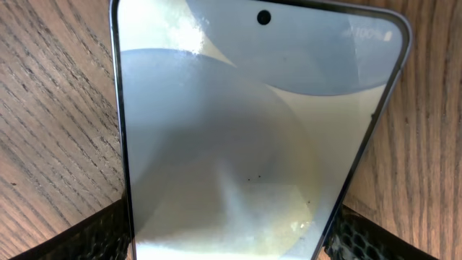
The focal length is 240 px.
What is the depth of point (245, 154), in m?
0.075
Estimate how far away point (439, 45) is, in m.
0.068
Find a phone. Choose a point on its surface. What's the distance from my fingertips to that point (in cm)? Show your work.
Where the fingertips would meet: pixel (229, 213), depth ≈ 9.5 cm
Phone: pixel (255, 79), depth ≈ 6.4 cm
Ahead = object depth - fingertip depth = 6.4 - 9.5 = -3.1 cm
Right of the fingertips ≈ 0.8 cm
Down from the fingertips ≈ -4.7 cm
Total distance = √(ahead² + right² + down²) = √((-3.1)² + 0.8² + (-4.7)²) = 5.7 cm
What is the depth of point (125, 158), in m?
0.085
